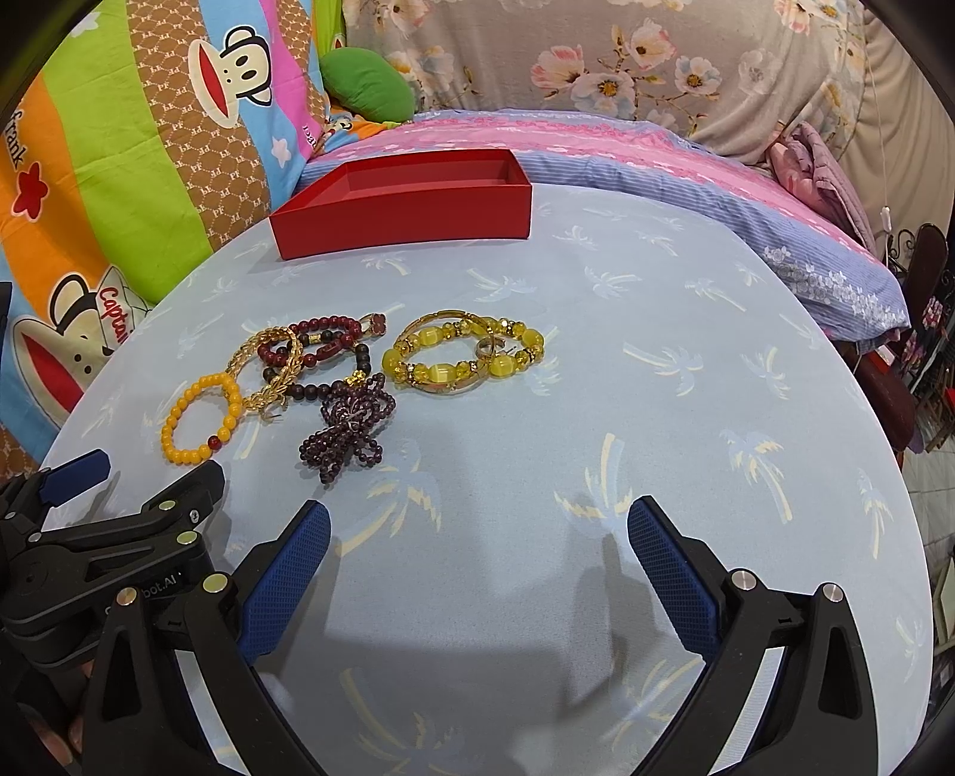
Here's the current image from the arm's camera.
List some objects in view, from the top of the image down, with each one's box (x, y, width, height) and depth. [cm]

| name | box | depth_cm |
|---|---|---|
| red box | [270, 149, 262, 111] | 27.2 |
| gold bracelet | [381, 310, 114, 83] | 18.1 |
| yellow beaded bracelet | [476, 318, 68, 60] | 18.6 |
| gold bracelet | [225, 327, 77, 88] | 17.4 |
| black beaded bracelet | [263, 343, 109, 59] | 17.9 |
| yellow beaded bracelet | [160, 372, 84, 92] | 17.3 |

